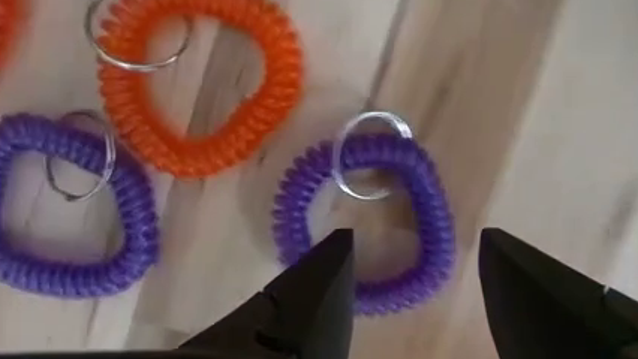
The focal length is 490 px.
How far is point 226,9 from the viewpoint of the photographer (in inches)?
4.87

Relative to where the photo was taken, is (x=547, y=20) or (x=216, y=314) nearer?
(x=547, y=20)

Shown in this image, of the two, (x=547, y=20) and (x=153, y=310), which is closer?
(x=547, y=20)

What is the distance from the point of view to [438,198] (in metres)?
0.131

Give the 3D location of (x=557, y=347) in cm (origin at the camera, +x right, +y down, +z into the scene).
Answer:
(3.5, 2.4, 6.7)

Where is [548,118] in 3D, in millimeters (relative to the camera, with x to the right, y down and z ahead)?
(66, -17, 132)

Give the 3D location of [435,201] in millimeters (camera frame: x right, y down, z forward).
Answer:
(32, 6, 131)

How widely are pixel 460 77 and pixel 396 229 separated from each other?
0.155ft

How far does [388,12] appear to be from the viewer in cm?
12.9

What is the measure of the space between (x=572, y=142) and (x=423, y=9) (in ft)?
0.189

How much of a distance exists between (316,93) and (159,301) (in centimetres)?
7.5

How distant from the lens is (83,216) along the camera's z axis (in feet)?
0.472

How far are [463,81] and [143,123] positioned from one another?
0.283ft

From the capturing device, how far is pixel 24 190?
0.143 meters

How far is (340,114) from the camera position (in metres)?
0.135

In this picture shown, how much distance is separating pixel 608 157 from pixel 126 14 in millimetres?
137

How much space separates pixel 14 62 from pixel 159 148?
1.79 inches

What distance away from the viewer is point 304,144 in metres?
0.136

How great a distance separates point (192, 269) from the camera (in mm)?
145

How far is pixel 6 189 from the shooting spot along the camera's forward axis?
0.143m
